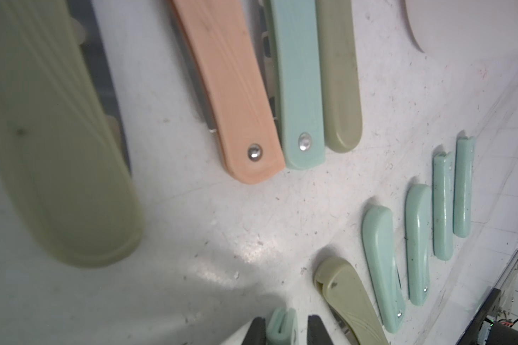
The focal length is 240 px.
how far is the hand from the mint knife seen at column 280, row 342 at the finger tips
6 millimetres.
